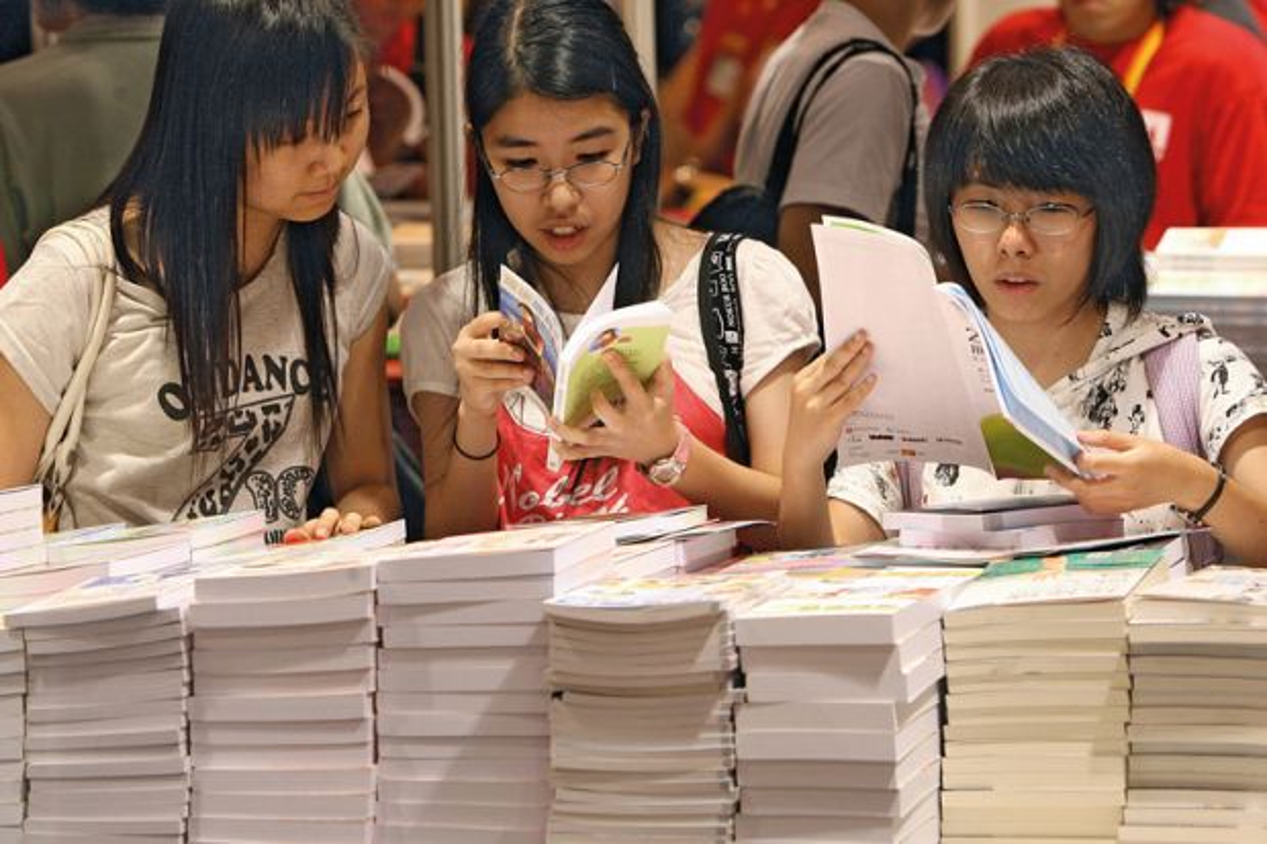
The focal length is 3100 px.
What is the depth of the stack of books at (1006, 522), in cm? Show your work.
Opposite edges: (897, 537), (1121, 519)
Actual size ~ 29.0 cm
Size in pixels = sqrt((1121 - 897)**2 + (537 - 519)**2) = 225 px
Distance = focal length * actual size / size in pixels = 3100 * 29.0 / 225 = 399.6 cm
